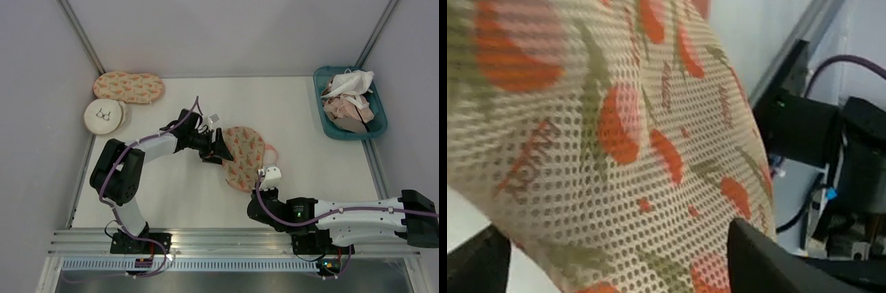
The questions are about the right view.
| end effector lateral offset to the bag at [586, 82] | left: 0.3 inches |
